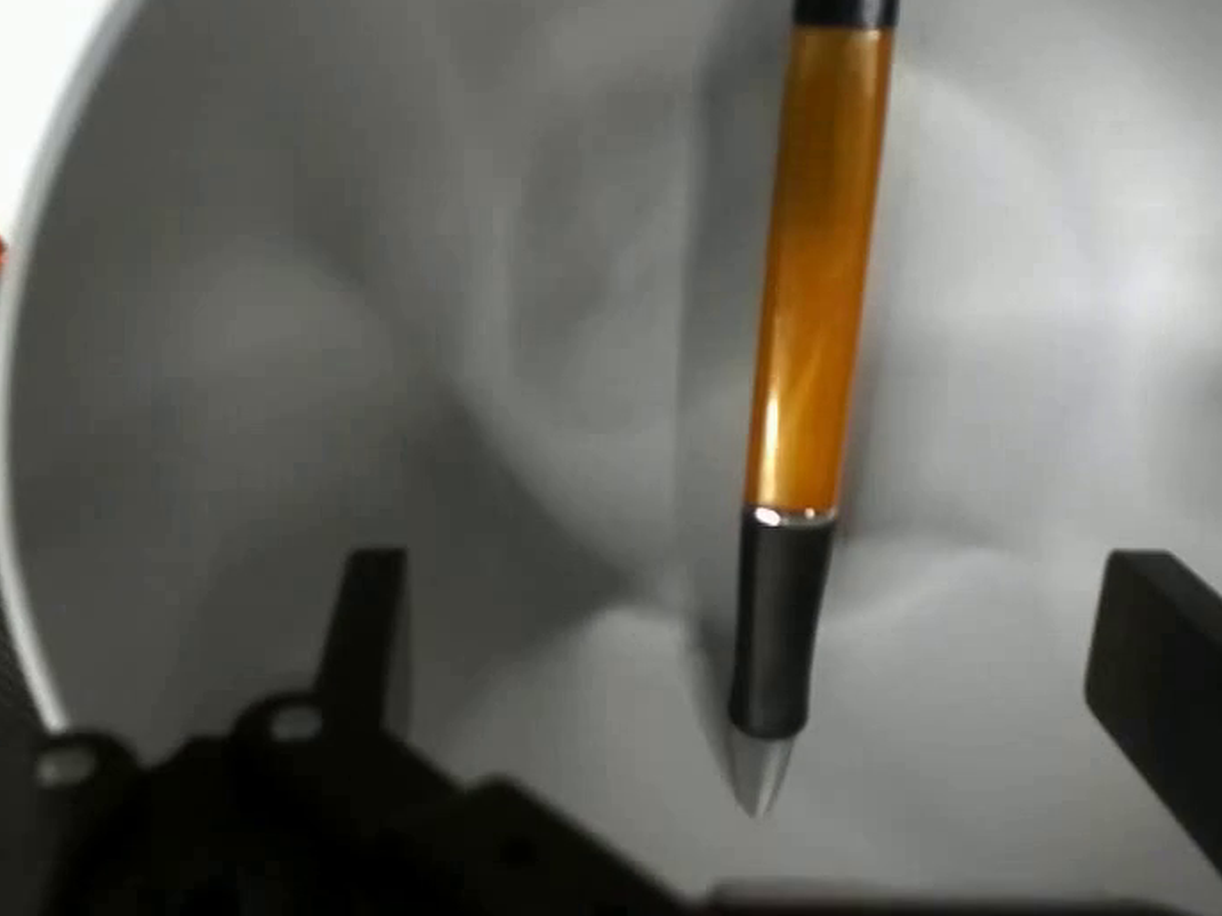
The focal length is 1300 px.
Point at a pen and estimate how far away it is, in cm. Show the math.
Location: (820, 255)
Edge pixels: (761, 305), (862, 316)
Size in pixels = sqrt((862 - 761)^2 + (316 - 305)^2) = 102 px
Actual size: about 1.2 cm
Distance = focal length * actual size / size in pixels = 1300 * 1.2 / 102 = 15.3 cm
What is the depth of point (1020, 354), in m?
0.18
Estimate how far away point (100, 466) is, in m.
0.13
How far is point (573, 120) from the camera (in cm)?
16.5
